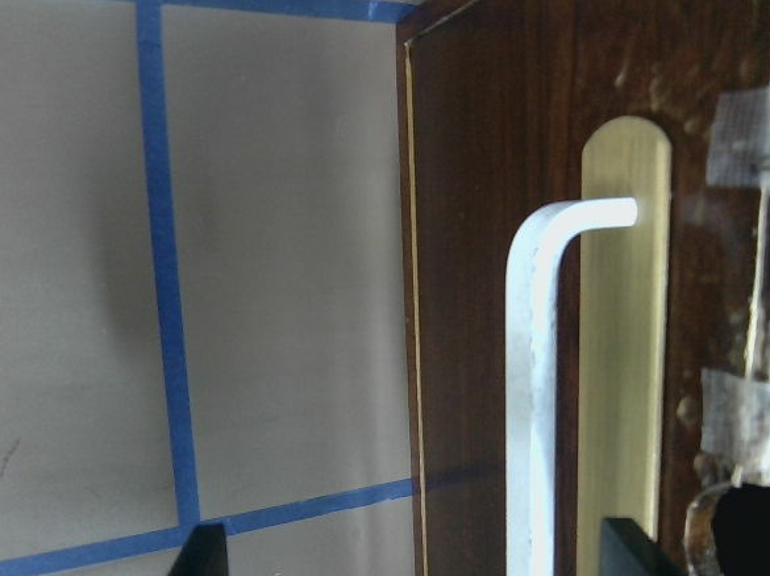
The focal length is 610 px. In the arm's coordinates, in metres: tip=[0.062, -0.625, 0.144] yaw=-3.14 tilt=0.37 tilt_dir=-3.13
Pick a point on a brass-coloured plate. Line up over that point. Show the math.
Brass-coloured plate: pixel (628, 151)
Where the gripper would land: (281, 404)
Error right in the picture ~ 0.057 m
Error up in the picture ~ 0.099 m
Picture right, in the arm's axes = (cos(yaw), sin(yaw)) = (cos(-3.14), sin(-3.14)) = (-1.000, -0.002)
Picture up, in the arm's axes = (-sin(yaw), cos(yaw)) = (0.002, -1.000)
Move = error right * picture right + error up * picture up = 0.057 * (-1.000, -0.002) + 0.099 * (0.002, -1.000) = (-0.057, -0.099) m
New position = tip + move = (0.062, -0.625) + (-0.057, -0.099) = (0.005, -0.724) m
Length of the move = sqrt((-0.057)**2 + (-0.099)**2) = 0.114 m
Already lined up (within 0.02 m)? 0.114 >= 0.02, so no
